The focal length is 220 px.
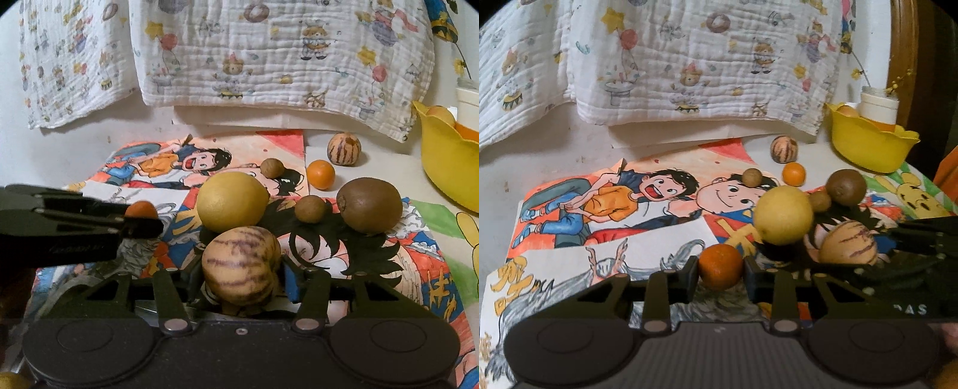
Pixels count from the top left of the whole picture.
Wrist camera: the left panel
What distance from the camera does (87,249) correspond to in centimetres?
10.2

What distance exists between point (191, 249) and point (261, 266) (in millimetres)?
97

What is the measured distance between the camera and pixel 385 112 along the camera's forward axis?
26.0cm

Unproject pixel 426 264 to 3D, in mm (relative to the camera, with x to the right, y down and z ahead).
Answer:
(157, 50, 138)

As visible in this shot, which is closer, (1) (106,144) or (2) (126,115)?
(2) (126,115)

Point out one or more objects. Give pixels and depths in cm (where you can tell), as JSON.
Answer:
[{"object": "yellow lemon", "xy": [232, 201], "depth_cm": 17.9}, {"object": "striped cream melon", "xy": [240, 269], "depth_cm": 11.2}, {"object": "kiwi", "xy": [369, 205], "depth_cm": 16.5}, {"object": "yellow bowl", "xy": [443, 167]}]

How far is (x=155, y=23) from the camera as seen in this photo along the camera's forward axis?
21.9cm

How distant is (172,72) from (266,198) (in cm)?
23.3

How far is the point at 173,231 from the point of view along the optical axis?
0.694 ft

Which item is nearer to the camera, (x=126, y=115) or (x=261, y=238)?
(x=261, y=238)

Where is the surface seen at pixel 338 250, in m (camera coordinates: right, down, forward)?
(0.080, 0.037, 0.174)

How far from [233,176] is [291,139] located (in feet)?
0.643

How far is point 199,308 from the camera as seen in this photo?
0.473ft

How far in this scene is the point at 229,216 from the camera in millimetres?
179

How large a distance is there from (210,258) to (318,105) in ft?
0.899

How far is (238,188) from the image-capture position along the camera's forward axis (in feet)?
0.597

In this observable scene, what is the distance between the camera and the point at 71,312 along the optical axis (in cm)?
4.9

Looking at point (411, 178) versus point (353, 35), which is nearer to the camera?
point (353, 35)
